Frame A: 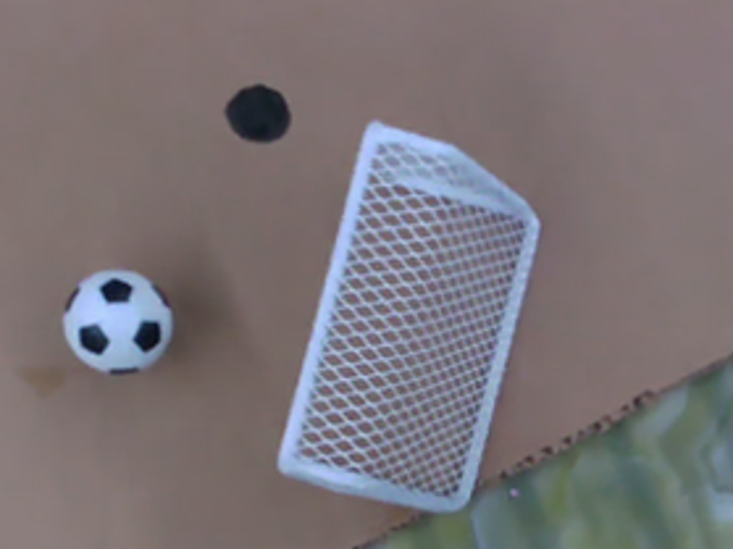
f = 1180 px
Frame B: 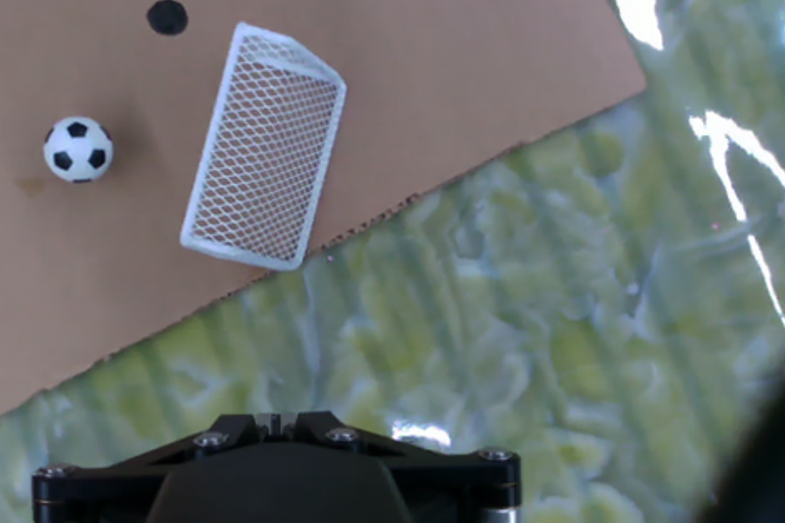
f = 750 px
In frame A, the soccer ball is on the left.
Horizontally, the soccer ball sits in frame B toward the left.
